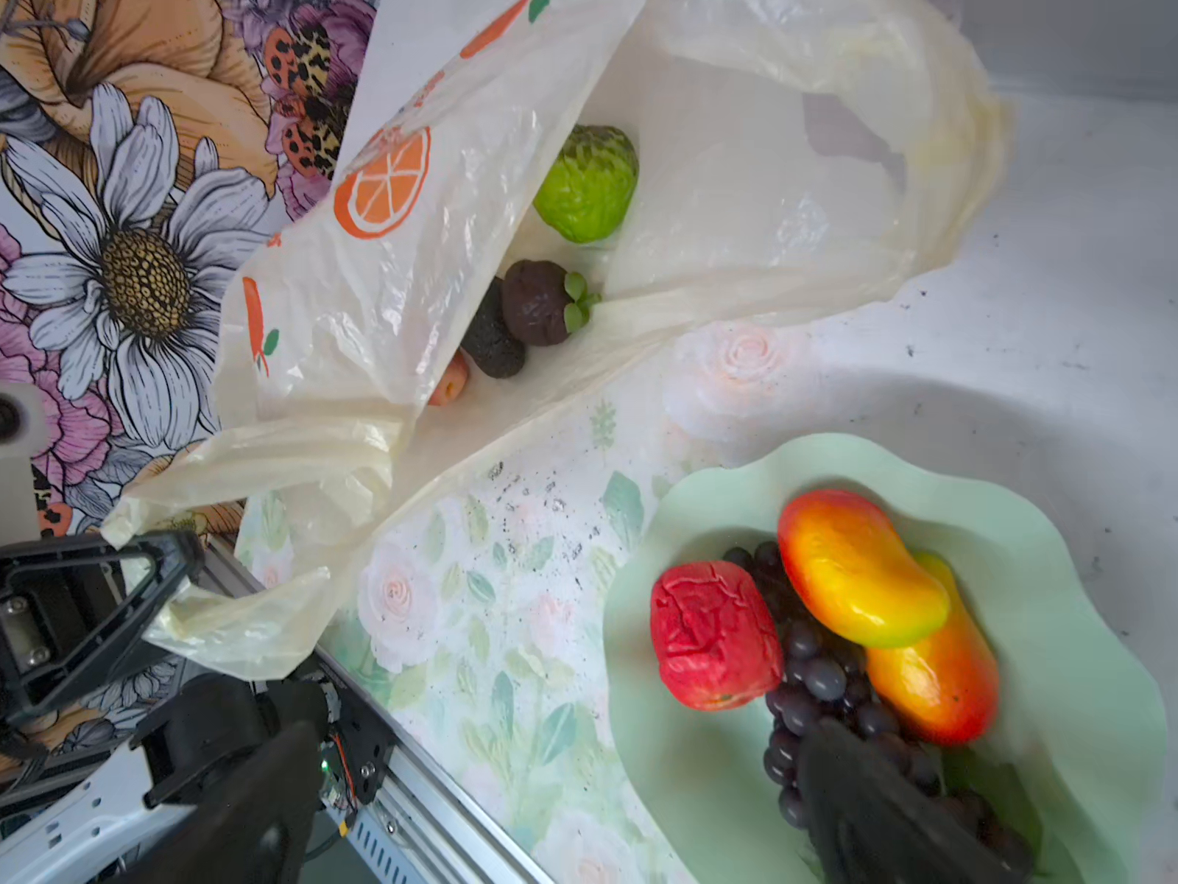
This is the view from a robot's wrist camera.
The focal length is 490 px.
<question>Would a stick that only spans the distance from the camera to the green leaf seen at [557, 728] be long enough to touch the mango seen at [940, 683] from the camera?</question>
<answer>yes</answer>
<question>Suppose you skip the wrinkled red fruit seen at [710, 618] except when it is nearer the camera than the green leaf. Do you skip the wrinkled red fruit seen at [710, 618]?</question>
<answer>no</answer>
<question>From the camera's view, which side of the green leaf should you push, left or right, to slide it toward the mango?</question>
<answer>left</answer>
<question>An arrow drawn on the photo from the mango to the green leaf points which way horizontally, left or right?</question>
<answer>left</answer>
